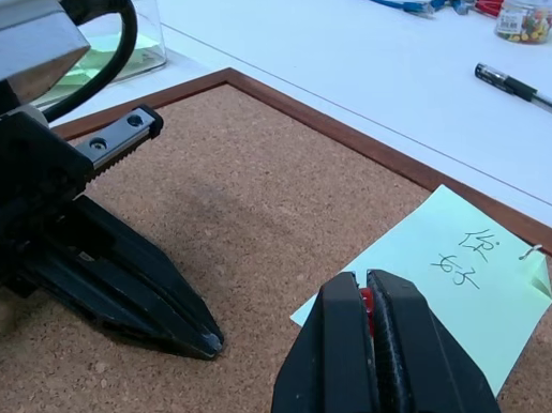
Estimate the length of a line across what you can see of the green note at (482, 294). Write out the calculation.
Physical span ≈ 5.4 cm
Opposite edges: (396, 225), (530, 333)
Span in the image = √((530 - 396)² + (333 - 225)²) = 172 px
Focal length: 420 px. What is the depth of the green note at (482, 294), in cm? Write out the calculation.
Distance from the camera = focal length × physical span / span in the image = 420 × 5.4 / 172 = 13.2 cm
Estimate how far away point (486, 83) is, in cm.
37.7
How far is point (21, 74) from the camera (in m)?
0.107
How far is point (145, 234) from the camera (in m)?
0.200
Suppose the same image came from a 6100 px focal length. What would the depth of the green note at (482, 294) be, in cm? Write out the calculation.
Distance from the camera = focal length × physical span / span in the image = 6100 × 5.4 / 172 = 191.5 cm
